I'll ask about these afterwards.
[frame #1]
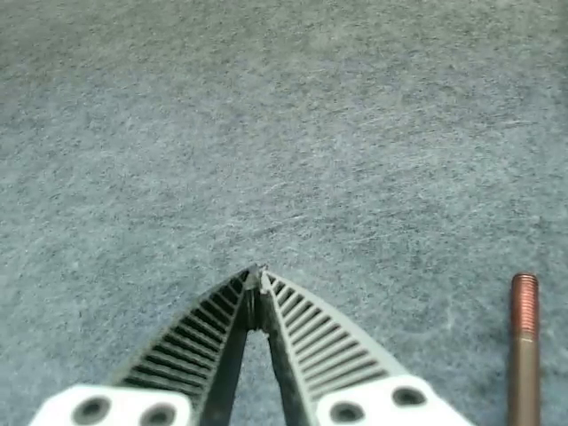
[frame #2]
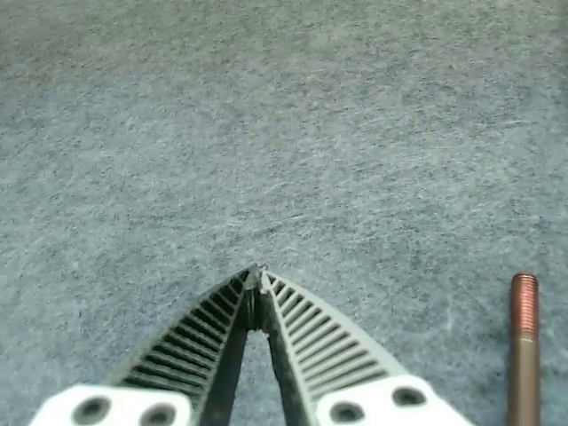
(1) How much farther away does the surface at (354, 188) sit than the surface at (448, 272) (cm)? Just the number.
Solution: 3.5
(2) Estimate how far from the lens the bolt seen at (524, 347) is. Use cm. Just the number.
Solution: 15.1
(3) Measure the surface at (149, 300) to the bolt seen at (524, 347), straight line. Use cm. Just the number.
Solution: 16.8
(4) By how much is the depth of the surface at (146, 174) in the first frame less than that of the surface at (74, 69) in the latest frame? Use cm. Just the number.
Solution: 8.8
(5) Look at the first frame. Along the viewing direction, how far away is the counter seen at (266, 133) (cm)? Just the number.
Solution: 25.3
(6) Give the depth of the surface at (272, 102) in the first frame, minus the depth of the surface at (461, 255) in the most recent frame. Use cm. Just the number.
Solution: 8.3
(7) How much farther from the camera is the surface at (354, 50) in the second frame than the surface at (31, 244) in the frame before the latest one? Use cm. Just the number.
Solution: 3.7
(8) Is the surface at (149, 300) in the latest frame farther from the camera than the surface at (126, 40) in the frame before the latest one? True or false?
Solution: false
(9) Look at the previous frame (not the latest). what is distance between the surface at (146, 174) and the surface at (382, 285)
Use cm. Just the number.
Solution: 16.1
